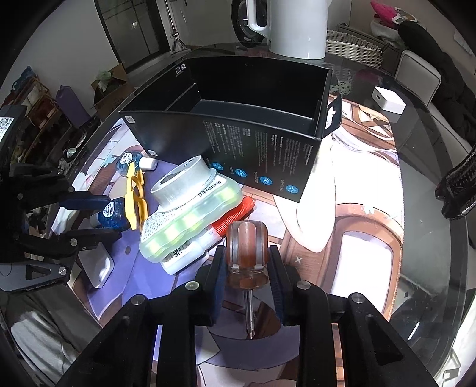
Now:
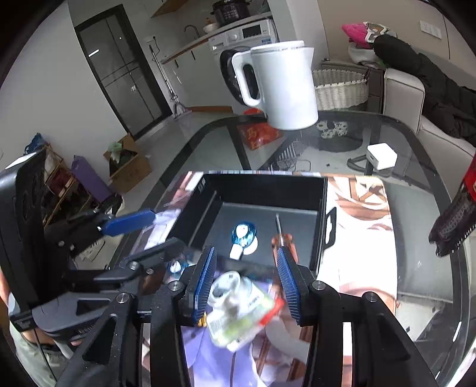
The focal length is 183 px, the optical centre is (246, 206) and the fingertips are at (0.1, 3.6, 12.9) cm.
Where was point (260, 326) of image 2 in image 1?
[215, 235]
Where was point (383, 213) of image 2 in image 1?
[388, 145]
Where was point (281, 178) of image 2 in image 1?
[276, 63]
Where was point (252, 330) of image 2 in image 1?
[202, 240]
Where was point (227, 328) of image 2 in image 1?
[164, 227]
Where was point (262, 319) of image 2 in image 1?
[220, 222]
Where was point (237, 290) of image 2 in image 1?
[194, 171]
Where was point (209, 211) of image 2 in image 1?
[182, 98]
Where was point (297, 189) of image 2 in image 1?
[294, 82]
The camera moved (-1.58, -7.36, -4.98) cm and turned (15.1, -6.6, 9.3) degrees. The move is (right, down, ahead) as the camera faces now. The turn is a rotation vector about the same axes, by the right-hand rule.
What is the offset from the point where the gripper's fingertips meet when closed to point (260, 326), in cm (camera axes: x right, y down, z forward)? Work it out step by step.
In image 1: (215, 235)
Lens distortion: too large to triangulate
Depth by eye ≈ 16.4 cm
Right of the camera ≈ 1.5 cm
Down from the camera ≈ 12.8 cm
Offset = (right, down, depth) − fingertips = (1.5, 12.8, 16.4) − (0.1, 3.6, 12.9) = (1.4, 9.2, 3.5) cm
Between the fingers? no
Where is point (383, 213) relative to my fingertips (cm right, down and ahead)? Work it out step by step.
In image 1: (388, 145)
Lens distortion: too large to triangulate
Depth by eye ≈ 21.9 cm
Right of the camera ≈ 20.6 cm
Down from the camera ≈ 1.1 cm
Offset = (right, down, depth) − fingertips = (20.6, 1.1, 21.9) − (0.1, 3.6, 12.9) = (20.5, -2.5, 9.0) cm
Between the fingers? no
